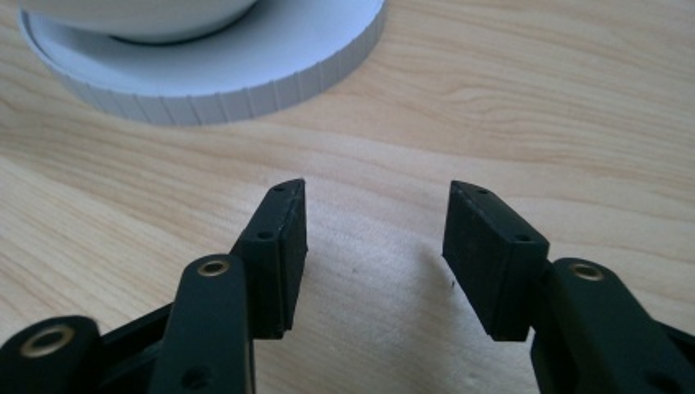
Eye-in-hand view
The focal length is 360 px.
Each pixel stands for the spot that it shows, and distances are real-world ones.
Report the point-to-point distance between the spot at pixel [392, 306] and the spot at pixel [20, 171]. 142 millimetres
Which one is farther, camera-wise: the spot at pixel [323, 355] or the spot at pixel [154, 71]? The spot at pixel [154, 71]
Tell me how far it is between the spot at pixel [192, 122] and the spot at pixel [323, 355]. 99 millimetres
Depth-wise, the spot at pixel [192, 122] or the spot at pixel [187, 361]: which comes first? The spot at pixel [187, 361]
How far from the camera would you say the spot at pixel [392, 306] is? 107 millimetres
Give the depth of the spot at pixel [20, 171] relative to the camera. 130 millimetres
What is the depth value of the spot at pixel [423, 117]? 145 millimetres
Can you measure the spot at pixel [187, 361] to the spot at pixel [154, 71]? 126 millimetres
